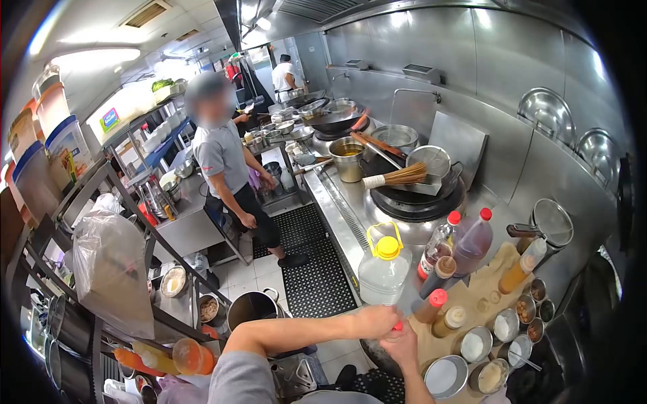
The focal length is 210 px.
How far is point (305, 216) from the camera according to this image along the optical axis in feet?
7.053

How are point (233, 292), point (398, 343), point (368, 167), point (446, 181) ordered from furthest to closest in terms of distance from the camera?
point (233, 292) → point (368, 167) → point (446, 181) → point (398, 343)

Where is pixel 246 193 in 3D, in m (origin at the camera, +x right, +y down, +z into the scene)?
(-0.490, -0.070, 1.416)

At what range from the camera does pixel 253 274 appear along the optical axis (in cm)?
182.2

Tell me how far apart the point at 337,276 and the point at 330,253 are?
0.768ft

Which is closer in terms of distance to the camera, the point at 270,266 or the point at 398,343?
the point at 398,343

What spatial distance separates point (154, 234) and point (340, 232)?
800 mm

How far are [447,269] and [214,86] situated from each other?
1.241 metres

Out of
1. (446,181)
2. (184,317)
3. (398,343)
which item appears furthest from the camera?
(446,181)

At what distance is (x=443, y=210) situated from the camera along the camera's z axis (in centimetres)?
78.5

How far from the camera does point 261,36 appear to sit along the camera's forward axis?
193.1 cm

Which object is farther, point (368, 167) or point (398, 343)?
point (368, 167)

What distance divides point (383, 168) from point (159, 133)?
6.041ft

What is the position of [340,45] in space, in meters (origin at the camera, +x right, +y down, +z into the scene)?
(0.288, -1.816, 1.871)

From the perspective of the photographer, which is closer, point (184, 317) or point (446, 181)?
point (184, 317)

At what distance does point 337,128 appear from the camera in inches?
58.88

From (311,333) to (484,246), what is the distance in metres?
0.565

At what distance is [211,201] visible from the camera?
1.441 m

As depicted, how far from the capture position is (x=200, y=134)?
957 mm

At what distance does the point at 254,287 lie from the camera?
1.691m

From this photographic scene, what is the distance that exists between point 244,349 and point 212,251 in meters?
1.839

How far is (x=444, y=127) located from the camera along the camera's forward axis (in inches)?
39.61

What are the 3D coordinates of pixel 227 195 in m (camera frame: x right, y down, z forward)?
(-0.518, -0.050, 1.152)
